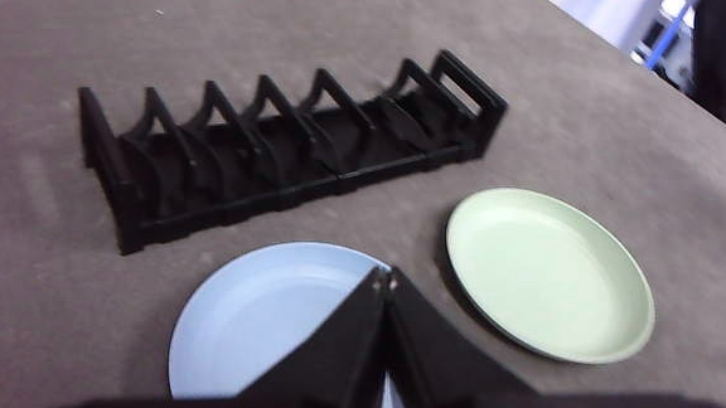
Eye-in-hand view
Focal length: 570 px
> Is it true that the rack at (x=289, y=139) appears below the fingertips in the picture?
No.
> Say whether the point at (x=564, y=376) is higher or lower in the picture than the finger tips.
Lower.
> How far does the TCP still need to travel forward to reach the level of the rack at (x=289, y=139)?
41.2 cm.
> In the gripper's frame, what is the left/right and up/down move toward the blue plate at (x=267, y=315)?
9.0 cm left, 18.5 cm down.
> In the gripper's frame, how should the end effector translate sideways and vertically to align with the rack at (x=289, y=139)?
9.3 cm left, 9.2 cm down.
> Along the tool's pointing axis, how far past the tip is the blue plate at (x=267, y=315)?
25.7 cm.
